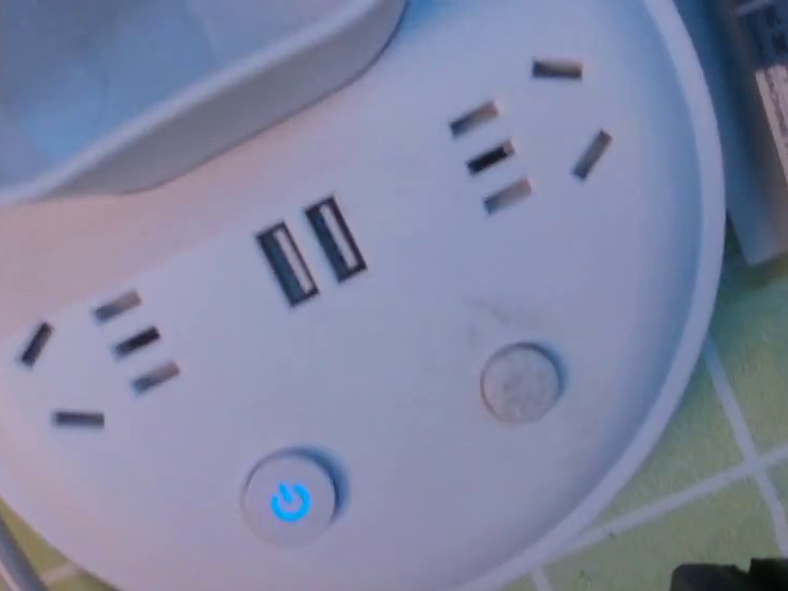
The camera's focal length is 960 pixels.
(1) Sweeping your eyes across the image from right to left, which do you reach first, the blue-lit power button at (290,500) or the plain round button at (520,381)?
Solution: the plain round button
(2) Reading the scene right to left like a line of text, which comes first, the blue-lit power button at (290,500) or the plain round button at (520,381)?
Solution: the plain round button
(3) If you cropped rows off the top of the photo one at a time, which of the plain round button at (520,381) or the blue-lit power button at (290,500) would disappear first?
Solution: the plain round button
